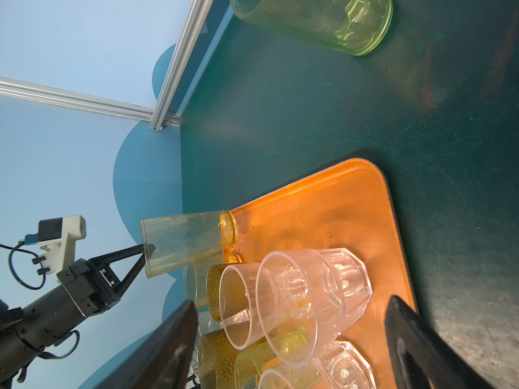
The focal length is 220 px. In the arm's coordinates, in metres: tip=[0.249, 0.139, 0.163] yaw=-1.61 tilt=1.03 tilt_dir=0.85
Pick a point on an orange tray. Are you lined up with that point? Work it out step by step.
Orange tray: at (331, 210)
Where the gripper would land, going straight down: (427, 258)
Offset right in the image ≈ -0.099 m
Offset up in the image ≈ 0.038 m
Image right, in the arm's axes = (cos(yaw), sin(yaw)) = (cos(-1.61), sin(-1.61)) = (-0.039, -0.999)
Image up, in the arm's axes = (-sin(yaw), cos(yaw)) = (0.999, -0.039)
Move = offset right × image right + offset up × image up = -0.099 × (-0.039, -0.999) + 0.038 × (0.999, -0.039) = (0.042, 0.097) m
Goal = tip + move = (0.249, 0.139) + (0.042, 0.097) = (0.291, 0.236) m
Length of the move = √(0.042² + 0.097²) = 0.106 m
Lined up (within 0.02 m)? 0.106 ≥ 0.02, so no
